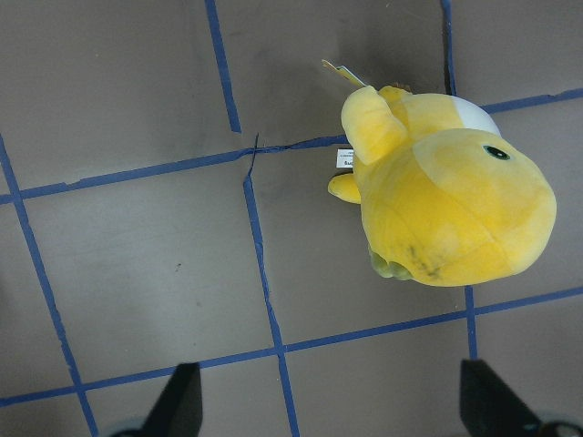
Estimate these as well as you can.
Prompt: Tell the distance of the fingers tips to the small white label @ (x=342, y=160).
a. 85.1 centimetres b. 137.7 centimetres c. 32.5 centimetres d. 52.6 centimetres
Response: c

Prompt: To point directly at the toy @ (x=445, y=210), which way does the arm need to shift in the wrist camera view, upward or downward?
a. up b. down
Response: a

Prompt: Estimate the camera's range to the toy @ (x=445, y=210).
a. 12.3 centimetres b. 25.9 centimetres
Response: b

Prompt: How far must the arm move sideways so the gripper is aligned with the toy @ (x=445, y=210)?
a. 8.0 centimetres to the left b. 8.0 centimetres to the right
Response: b

